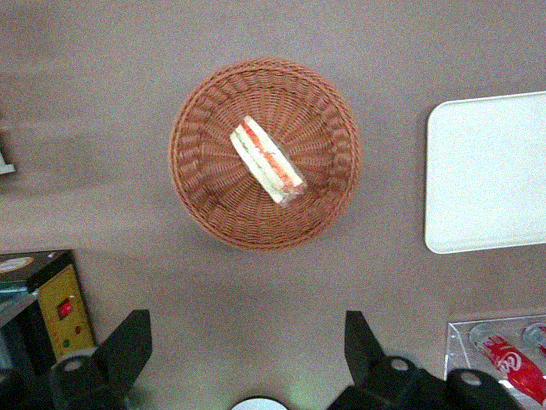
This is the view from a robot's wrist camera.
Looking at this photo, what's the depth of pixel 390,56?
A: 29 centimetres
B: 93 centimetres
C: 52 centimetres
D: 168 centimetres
C
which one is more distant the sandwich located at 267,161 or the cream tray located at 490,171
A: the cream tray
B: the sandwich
A
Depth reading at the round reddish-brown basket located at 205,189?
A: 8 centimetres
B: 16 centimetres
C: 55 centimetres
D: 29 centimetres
C
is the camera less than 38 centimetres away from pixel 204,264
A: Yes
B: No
B
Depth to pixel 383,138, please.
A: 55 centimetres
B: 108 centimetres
A
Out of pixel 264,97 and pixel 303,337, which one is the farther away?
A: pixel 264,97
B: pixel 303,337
B
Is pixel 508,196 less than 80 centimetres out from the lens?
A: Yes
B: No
A
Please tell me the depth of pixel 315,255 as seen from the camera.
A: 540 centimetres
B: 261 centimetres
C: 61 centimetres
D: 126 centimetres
C
